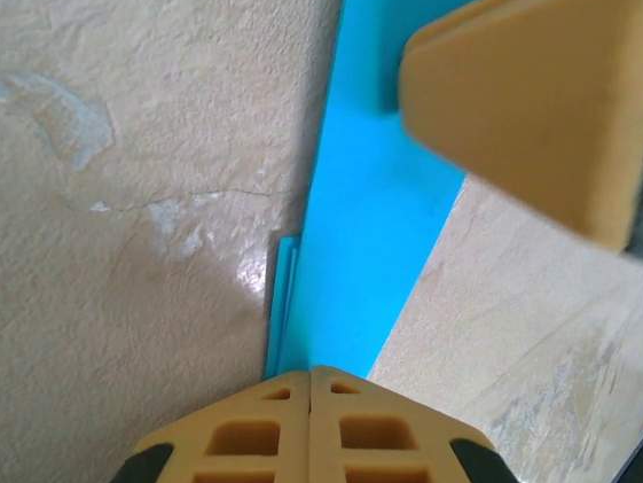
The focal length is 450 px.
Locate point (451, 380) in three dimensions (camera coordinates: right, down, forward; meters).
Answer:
(0.038, 0.040, 0.133)

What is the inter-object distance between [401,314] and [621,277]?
143 millimetres

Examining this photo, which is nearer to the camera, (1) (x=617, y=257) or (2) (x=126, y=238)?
(2) (x=126, y=238)

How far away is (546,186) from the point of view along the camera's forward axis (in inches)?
2.43

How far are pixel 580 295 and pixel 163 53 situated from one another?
0.175 meters

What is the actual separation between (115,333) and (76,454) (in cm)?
2.0

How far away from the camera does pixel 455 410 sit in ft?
0.456

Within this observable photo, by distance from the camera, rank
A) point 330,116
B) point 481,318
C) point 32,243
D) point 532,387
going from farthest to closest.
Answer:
point 532,387
point 481,318
point 330,116
point 32,243

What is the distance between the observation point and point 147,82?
0.203 ft

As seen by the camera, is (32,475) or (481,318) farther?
(481,318)

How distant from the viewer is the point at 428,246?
0.343ft

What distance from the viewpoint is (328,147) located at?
0.081 m

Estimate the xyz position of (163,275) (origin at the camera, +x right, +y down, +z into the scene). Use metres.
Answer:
(-0.025, 0.005, 0.071)

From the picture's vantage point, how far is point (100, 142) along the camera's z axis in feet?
0.197

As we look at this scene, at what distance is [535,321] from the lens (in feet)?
0.519

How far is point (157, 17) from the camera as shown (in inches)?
2.38

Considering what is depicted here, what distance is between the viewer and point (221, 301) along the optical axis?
0.079 m

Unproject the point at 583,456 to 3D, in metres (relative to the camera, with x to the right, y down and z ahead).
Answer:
(0.130, 0.106, 0.228)

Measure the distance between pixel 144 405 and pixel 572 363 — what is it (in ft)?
0.579

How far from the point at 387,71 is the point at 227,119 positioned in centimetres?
3.2

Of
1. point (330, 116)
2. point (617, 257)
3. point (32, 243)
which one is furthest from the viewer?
point (617, 257)

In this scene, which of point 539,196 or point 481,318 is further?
point 481,318
